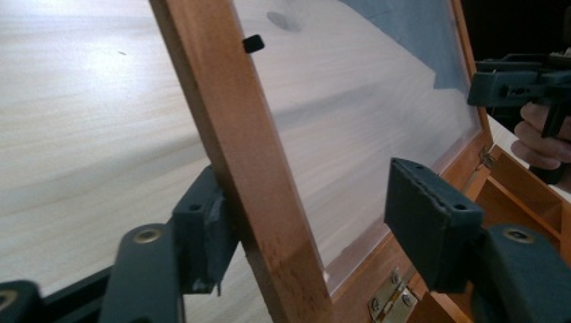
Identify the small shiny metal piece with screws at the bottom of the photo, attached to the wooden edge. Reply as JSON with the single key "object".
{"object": "hinge"}

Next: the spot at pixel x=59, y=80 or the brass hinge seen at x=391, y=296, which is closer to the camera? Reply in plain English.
That would be the brass hinge seen at x=391, y=296.

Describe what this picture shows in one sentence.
A black gripper is positioned around the wooden frame of a hinged, clear-paneled lid on a wooden box, above a pale wood-grained surface, with a hand holding another black device at the right.

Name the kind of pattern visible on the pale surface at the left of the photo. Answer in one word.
Woodgrain

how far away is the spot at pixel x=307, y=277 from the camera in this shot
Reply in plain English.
It's 8.2 centimetres away.

